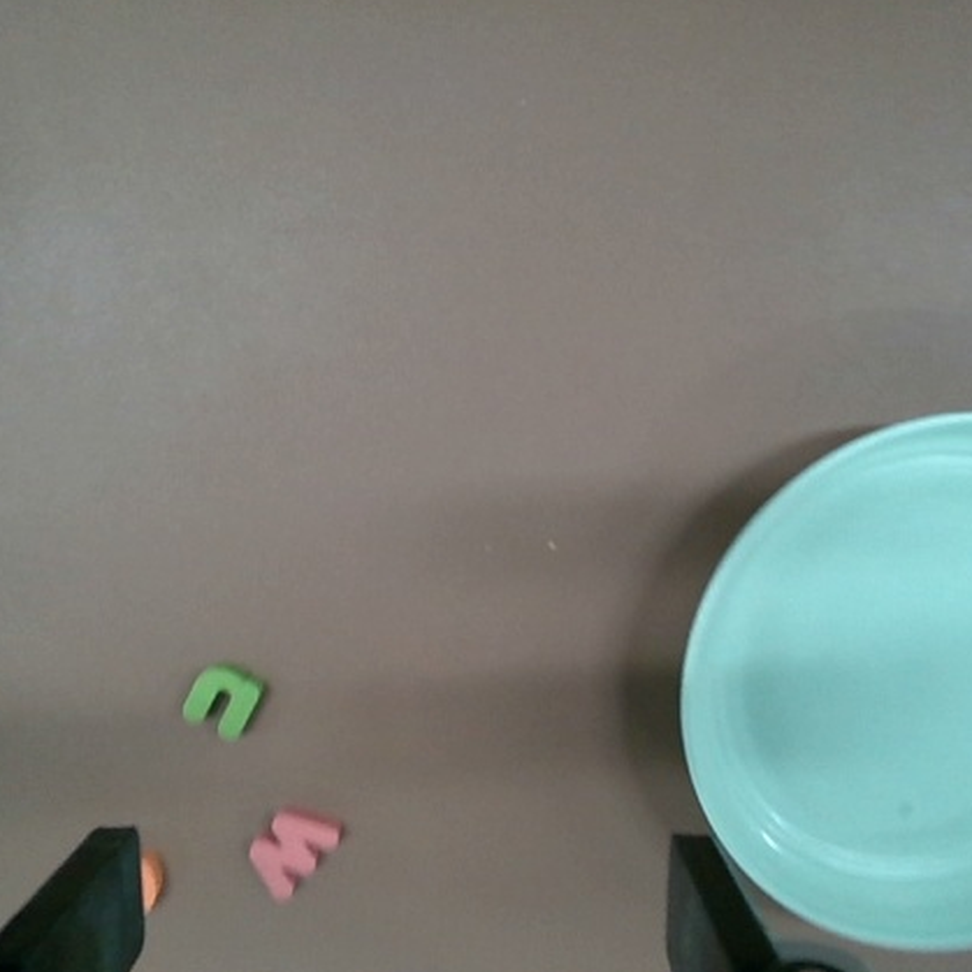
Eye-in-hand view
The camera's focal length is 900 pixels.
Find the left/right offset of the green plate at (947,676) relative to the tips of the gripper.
Just about 7.6 inches to the right.
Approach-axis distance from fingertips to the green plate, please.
It's 6.7 inches.
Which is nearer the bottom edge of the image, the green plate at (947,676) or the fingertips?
The fingertips are nearer the bottom of the image than the green plate at (947,676).
